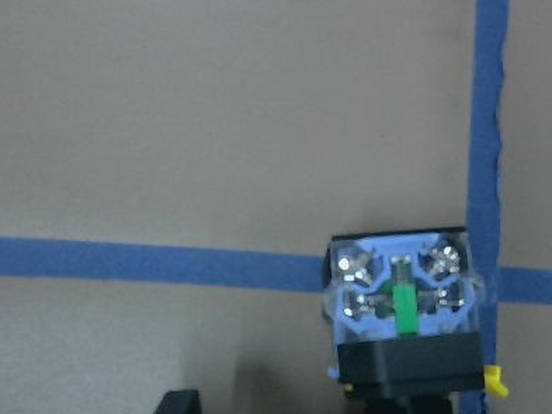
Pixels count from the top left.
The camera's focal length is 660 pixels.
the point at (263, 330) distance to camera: 0.176 m
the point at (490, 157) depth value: 0.183 m
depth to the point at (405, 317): 0.149 m
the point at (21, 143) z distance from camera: 0.187 m
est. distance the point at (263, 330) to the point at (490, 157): 0.080 m
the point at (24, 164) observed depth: 0.186 m
